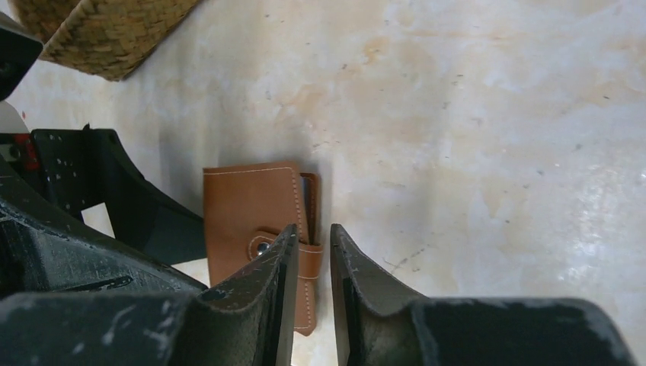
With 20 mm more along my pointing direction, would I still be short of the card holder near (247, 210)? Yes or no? Yes
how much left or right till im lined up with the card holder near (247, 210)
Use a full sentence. The side-to-side move that centers the gripper on the card holder near (247, 210) is 42 mm left.
